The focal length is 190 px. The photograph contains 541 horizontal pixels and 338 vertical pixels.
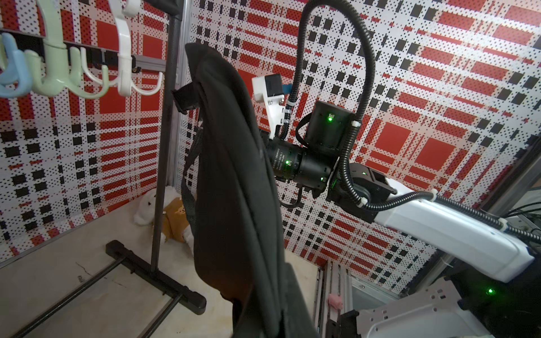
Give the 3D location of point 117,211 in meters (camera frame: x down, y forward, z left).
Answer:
(0.140, 0.633, 0.522)

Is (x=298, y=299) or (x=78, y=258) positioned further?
(x=78, y=258)

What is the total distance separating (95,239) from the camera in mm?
534

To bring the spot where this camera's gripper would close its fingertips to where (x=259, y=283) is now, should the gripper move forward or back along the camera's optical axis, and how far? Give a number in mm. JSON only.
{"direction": "back", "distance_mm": 31}

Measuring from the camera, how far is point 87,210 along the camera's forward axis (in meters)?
0.592

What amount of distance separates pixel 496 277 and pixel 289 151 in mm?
317

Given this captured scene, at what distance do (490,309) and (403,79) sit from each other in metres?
0.459

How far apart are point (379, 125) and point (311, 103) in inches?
7.91

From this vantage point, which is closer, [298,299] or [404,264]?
[298,299]

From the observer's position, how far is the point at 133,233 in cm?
58.4

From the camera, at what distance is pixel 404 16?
45.3 cm

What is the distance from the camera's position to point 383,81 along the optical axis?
505mm

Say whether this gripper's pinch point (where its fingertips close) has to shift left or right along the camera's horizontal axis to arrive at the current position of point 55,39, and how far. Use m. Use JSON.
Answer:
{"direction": "left", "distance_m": 0.208}

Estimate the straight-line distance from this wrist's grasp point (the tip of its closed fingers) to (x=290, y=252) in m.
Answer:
0.666

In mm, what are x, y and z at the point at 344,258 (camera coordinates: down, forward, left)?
(320, 706, -265)

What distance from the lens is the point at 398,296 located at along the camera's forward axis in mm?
683

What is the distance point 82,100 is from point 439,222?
762 millimetres

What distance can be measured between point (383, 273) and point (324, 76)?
66.4 centimetres

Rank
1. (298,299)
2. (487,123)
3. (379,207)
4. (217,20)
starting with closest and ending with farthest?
(298,299) < (379,207) < (487,123) < (217,20)

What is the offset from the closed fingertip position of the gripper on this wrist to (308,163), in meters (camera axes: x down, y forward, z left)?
(-0.056, 0.185, -0.052)

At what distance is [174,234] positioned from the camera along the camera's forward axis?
1.908 ft

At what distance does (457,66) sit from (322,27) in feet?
1.107

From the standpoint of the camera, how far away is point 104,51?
43.6 centimetres

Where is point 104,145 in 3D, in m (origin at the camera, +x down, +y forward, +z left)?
(-0.059, 0.564, 0.501)

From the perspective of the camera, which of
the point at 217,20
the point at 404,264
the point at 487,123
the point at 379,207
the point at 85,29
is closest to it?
the point at 379,207

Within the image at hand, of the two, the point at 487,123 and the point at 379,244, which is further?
the point at 379,244

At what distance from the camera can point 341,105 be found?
0.553 metres
